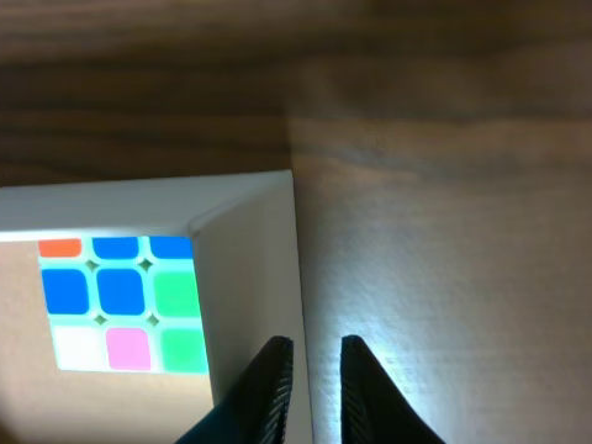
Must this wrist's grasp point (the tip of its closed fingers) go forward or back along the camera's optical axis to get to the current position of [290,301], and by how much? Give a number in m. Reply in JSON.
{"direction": "forward", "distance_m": 0.065}

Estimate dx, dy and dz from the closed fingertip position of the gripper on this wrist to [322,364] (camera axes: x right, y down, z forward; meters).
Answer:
(0.008, 0.032, 0.092)

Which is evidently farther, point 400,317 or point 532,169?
point 400,317

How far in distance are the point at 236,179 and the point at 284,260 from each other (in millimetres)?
39

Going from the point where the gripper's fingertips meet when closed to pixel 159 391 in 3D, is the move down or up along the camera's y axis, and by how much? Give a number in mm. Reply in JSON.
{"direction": "down", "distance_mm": 50}

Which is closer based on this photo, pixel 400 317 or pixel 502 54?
pixel 502 54

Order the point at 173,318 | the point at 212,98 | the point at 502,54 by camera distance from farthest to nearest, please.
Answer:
the point at 212,98 → the point at 502,54 → the point at 173,318

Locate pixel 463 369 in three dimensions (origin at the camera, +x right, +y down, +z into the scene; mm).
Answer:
(75, 66, 176)

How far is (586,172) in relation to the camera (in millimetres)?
152

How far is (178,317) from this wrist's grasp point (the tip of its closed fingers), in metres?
0.04

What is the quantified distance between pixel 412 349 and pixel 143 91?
0.538ft

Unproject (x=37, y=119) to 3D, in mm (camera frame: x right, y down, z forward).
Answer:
(-117, -47, 185)

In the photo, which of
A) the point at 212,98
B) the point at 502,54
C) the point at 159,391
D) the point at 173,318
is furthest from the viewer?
the point at 159,391

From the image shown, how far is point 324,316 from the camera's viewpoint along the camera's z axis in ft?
0.60

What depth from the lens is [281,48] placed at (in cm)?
16.1

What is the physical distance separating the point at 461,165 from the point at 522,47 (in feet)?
0.16

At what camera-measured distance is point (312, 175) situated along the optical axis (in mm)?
170

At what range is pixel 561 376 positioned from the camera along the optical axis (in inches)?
6.67

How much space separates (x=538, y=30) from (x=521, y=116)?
0.104ft

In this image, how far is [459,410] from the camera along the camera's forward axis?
181 millimetres

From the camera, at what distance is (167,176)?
181 mm

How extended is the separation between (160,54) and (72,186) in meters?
0.07

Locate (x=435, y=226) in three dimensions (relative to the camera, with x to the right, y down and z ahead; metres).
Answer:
(0.059, 0.002, 0.166)

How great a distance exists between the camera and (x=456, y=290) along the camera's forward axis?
0.17 m

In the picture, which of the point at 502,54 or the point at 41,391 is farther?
the point at 41,391

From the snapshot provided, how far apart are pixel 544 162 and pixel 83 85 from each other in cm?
19.7

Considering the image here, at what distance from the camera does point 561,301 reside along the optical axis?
16.3 cm
